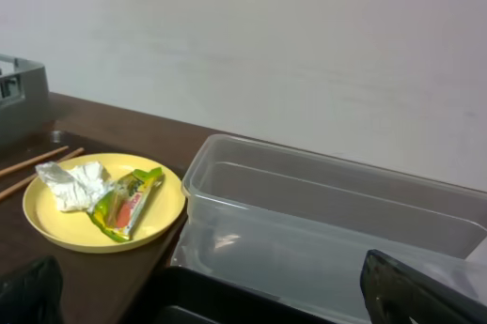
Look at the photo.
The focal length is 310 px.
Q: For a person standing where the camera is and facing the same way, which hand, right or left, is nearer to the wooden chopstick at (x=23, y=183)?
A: Left.
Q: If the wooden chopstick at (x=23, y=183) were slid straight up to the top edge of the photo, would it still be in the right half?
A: No.
